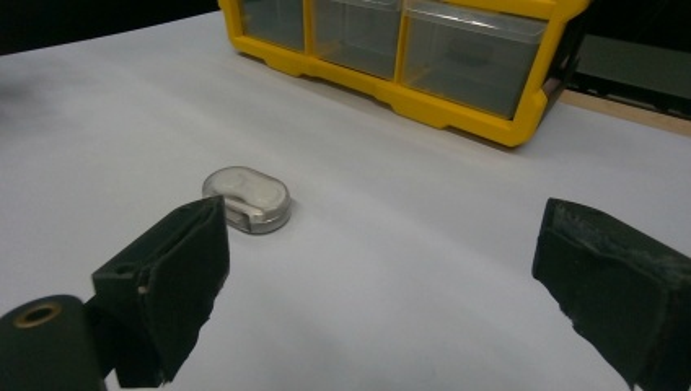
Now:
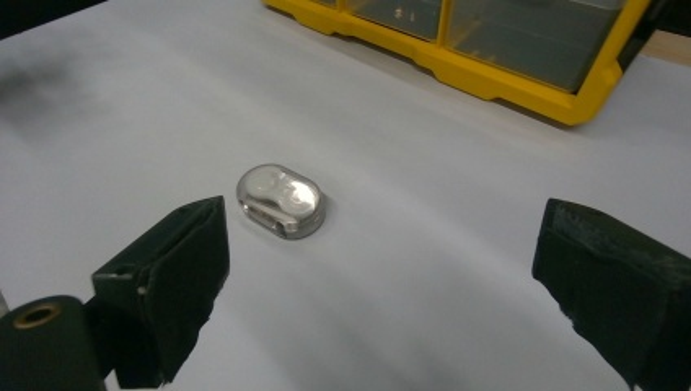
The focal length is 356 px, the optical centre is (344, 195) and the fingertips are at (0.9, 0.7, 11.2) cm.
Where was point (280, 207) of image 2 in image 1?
[246, 201]
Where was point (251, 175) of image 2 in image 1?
[218, 174]
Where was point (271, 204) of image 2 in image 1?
[237, 199]
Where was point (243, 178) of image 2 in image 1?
[210, 177]
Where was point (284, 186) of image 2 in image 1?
[251, 184]
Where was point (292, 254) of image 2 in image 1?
[257, 248]
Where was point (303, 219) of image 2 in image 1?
[270, 211]
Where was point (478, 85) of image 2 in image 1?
[431, 115]
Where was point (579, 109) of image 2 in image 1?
[516, 131]
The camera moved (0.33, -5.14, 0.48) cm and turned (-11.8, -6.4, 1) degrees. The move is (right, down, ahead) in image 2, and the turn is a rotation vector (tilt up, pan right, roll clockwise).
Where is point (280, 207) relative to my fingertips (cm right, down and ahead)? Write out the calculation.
Same point in image 1: (246, 201)
Lens distortion: small
With the camera's turn undone = (246, 201) rotated by (11.8, 6.4, -1) degrees = (286, 129)
Disparity in y = 129 - 207 = -78 px
Pixels from centre = 129 - 195 = -66 px
Depth = (focal length · move down - pixels from centre · move ahead) / disparity = (356 · (-5.14) - (-66) · 0.48) / (-78) = (-1829.84 - (-31.68)) / (-78) = -1798.16 / (-78) = 23.1 cm
Right of the camera = (x - centre x) · depth / focal length = (280 - 344) · 23.1 / 356 = -4.2 cm
Down from the camera = (y - centre y) · depth / focal length = (207 - 195) · 23.1 / 356 = 0.8 cm
From the fingertips = (right, down, depth) - fingertips = (-4.2, 0.8, 23.1) - (0.9, 0.7, 11.2) = (-5.1, 0.1, 11.9) cm
Between the fingers? no
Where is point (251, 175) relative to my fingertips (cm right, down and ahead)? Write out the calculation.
Same point in image 1: (218, 174)
Lens distortion: small
With the camera's turn undone = (218, 174) rotated by (11.8, 6.4, -1) degrees = (257, 102)
Disparity in y = 102 - 175 = -73 px
Pixels from centre = 102 - 195 = -93 px
Depth = (focal length · move down - pixels from centre · move ahead) / disparity = (356 · (-5.14) - (-93) · 0.48) / (-73) = (-1829.84 - (-44.64)) / (-73) = -1785.2 / (-73) = 24.5 cm
Right of the camera = (x - centre x) · depth / focal length = (251 - 344) · 24.5 / 356 = -6.4 cm
Down from the camera = (y - centre y) · depth / focal length = (175 - 195) · 24.5 / 356 = -1.4 cm
From the fingertips = (right, down, depth) - fingertips = (-6.4, -1.4, 24.5) - (0.9, 0.7, 11.2) = (-7.3, -2.1, 13.3) cm
Between the fingers? no
